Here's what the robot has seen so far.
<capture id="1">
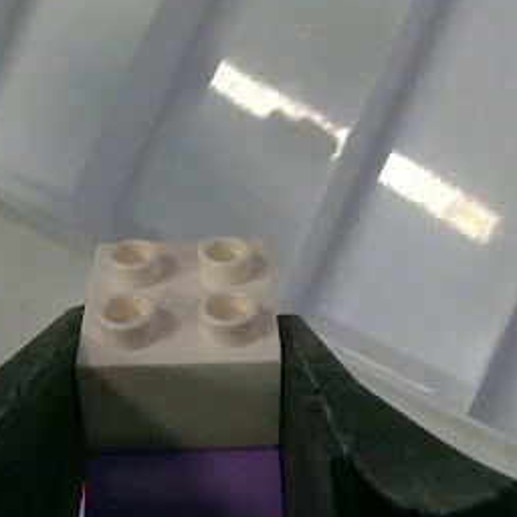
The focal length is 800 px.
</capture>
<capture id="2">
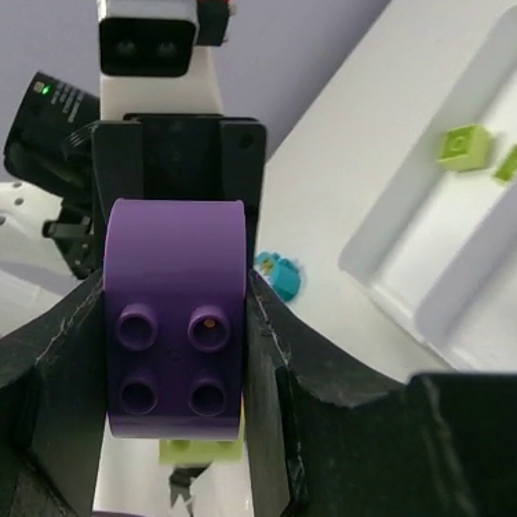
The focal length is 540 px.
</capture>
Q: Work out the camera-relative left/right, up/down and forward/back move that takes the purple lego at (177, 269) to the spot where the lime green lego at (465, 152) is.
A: 22.7 cm right / 6.2 cm up / 32.6 cm forward
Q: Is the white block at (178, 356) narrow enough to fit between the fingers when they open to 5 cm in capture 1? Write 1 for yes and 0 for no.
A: 1
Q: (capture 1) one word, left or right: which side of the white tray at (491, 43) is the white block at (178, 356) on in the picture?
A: Left
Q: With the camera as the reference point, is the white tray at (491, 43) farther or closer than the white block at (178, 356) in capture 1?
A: Farther
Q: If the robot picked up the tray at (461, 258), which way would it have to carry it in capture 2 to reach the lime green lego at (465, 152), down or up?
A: Up
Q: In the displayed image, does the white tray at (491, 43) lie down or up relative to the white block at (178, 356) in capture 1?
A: Up
